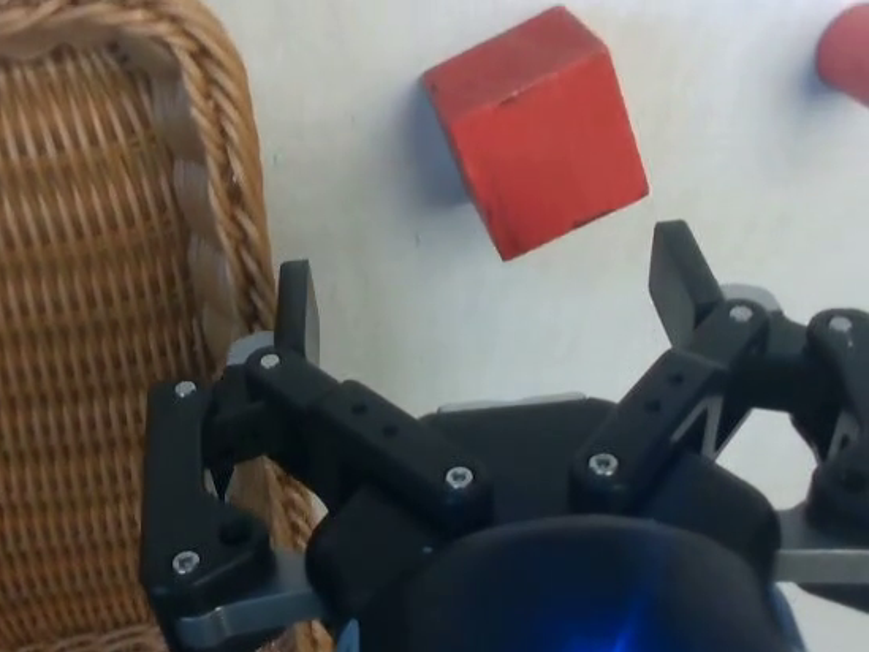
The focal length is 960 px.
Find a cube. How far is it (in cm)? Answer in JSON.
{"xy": [529, 106], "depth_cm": 27.4}
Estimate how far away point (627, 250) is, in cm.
35.8
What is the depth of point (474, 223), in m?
0.345
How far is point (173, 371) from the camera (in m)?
0.350
